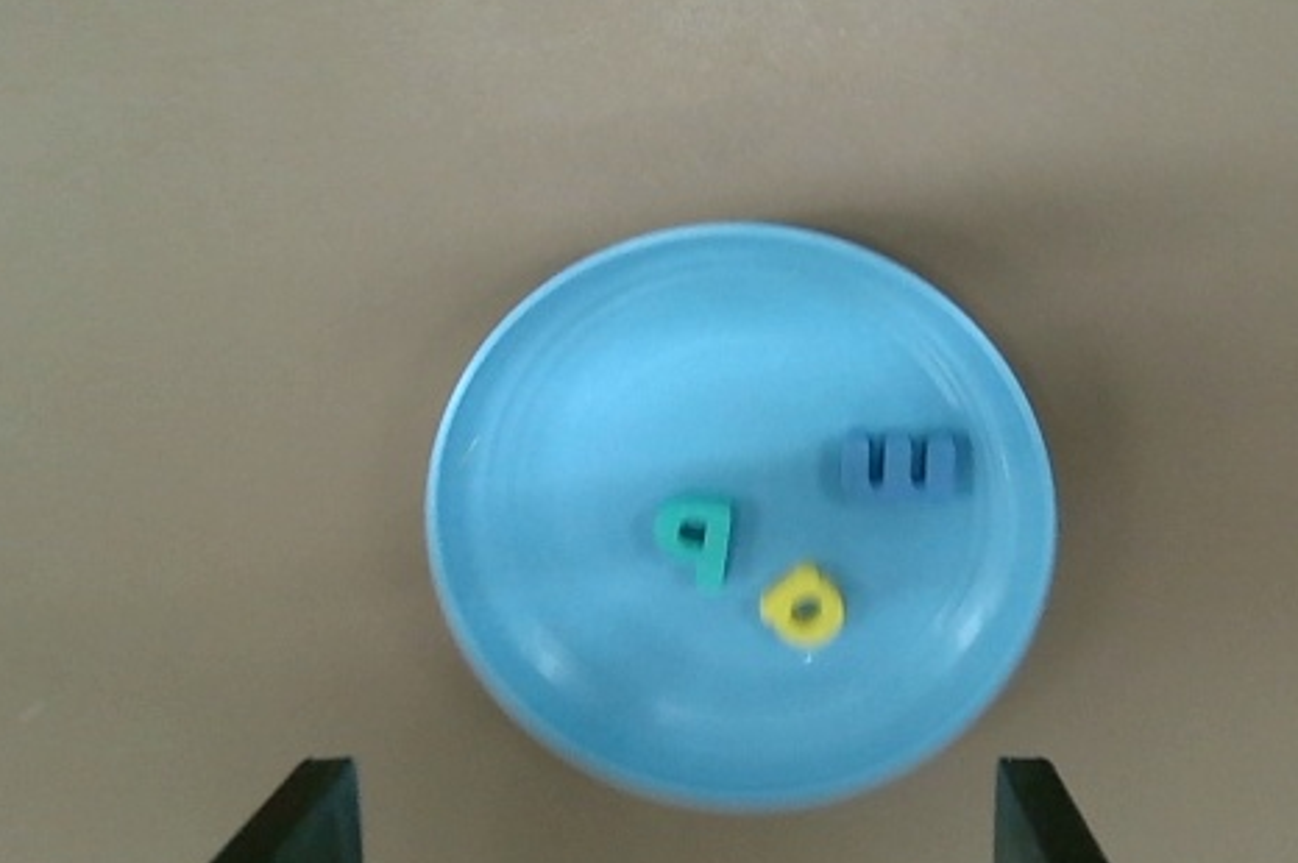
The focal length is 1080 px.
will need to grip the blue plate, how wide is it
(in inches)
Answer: 7.8 in.
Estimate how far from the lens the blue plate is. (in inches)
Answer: 13.7 in.
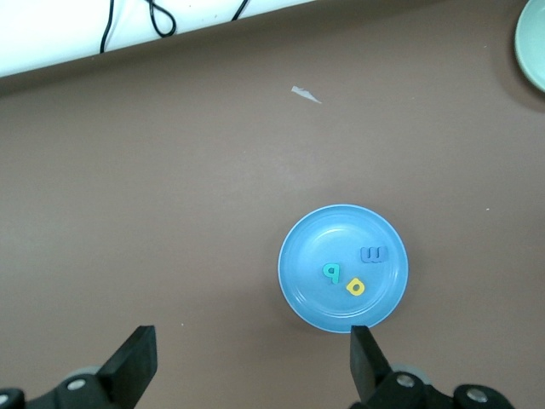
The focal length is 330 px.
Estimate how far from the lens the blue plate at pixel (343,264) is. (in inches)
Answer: 20.6 in.
